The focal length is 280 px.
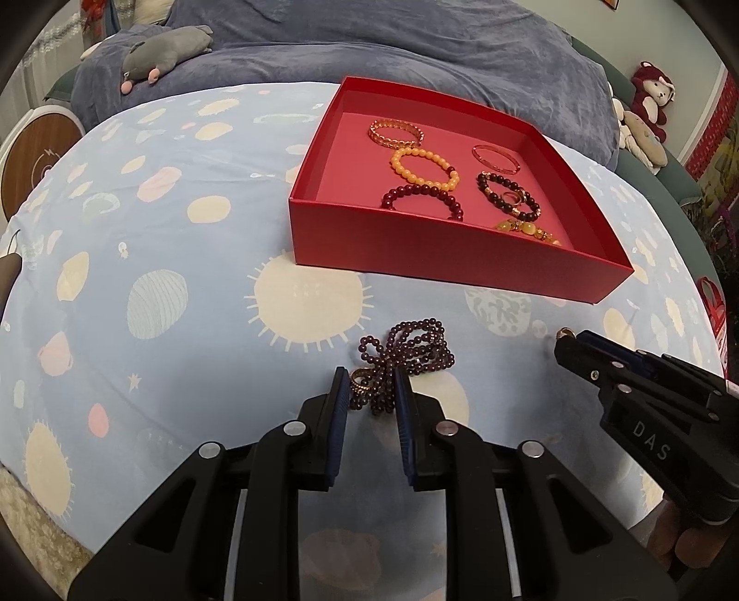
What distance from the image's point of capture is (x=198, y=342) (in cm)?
12.7

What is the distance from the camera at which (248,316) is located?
140 millimetres

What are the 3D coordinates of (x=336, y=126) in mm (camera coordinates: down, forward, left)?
(-175, 247, 34)

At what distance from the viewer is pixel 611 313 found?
0.185 metres

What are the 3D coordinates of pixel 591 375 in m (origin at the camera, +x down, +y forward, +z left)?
(0.038, 0.108, -0.112)

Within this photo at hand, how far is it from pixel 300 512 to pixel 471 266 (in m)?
0.154

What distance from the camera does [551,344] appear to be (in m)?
0.159

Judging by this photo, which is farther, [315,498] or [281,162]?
[281,162]

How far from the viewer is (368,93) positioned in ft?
0.856

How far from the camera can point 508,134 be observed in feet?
0.938

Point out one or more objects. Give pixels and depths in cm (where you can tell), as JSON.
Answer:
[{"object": "gold ring", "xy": [361, 379]}, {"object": "gold hoop earring", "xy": [565, 333]}, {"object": "red box", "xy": [416, 250], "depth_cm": 14.6}, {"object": "purple bead strand", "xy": [407, 354]}]

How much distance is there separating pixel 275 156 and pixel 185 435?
0.225 metres

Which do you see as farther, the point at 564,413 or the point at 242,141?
the point at 242,141

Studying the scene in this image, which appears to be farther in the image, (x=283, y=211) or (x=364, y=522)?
(x=283, y=211)

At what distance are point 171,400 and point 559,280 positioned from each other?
9.43 inches

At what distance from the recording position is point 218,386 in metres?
0.118

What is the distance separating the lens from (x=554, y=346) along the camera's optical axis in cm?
14.5

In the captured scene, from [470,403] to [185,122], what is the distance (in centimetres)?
42.2
